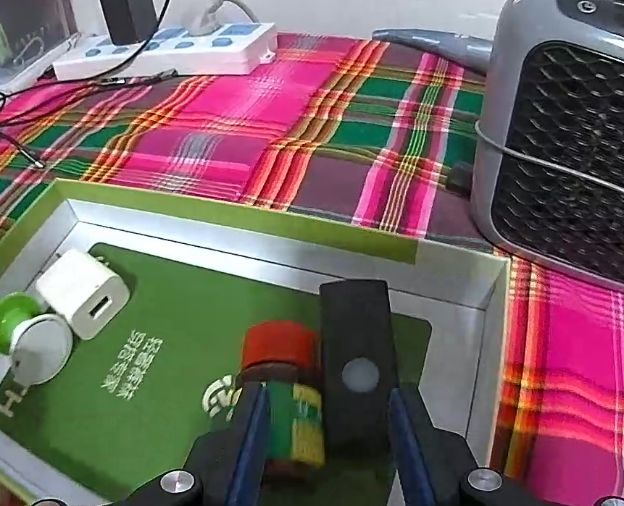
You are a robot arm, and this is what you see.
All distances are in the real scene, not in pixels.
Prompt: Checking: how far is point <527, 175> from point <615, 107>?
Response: It comes to 4.8 cm.

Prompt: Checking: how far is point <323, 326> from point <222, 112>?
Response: It comes to 22.4 cm.

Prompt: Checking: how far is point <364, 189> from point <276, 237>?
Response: It comes to 6.9 cm.

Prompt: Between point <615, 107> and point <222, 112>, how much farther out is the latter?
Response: Point <222, 112> sits 19.5 cm further back.

